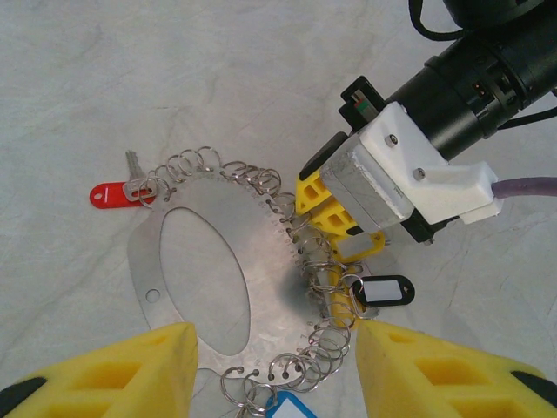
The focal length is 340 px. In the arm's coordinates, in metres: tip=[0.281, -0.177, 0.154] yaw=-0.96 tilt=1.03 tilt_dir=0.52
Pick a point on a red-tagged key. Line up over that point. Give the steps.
Red-tagged key: at (107, 195)
Where the gripper would land: (244, 389)
Offset right in the picture ≈ -0.110 m
Offset up in the picture ≈ 0.129 m
Picture right, in the arm's axes = (cos(yaw), sin(yaw)) = (cos(-0.96), sin(-0.96)) = (0.574, -0.819)
Picture up, in the arm's axes = (-sin(yaw), cos(yaw)) = (0.819, 0.574)
Move = offset right * picture right + offset up * picture up = -0.110 * (0.574, -0.819) + 0.129 * (0.819, 0.574) = (0.043, 0.164) m
New position = tip + move = (0.281, -0.177) + (0.043, 0.164) = (0.324, -0.013) m
Distance to move = sqrt(0.043^2 + 0.164^2) = 0.170 m
Lined up before moving (within 0.02 m)? 0.170 >= 0.02, so no
